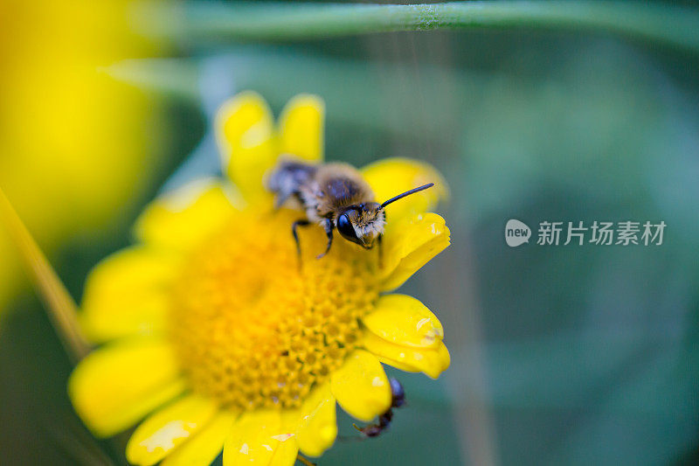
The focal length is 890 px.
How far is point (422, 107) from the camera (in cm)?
6.0
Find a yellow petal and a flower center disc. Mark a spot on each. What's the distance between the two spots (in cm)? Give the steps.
Yellow petal: pixel (124, 384), depth ≈ 6.1 cm
Flower center disc: pixel (269, 309), depth ≈ 5.5 cm
Difference in the image plane ≈ 1.2 cm
Depth difference = 6.1 − 5.5 = 0.6 cm
Straight-line distance = √(difference in the image plane² + depth difference²) = √(1.2² + 0.6²) = 1.3 cm
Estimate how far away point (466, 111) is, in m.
0.063
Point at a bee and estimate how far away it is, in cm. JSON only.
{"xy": [333, 201], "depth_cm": 5.3}
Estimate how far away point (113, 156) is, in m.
0.081
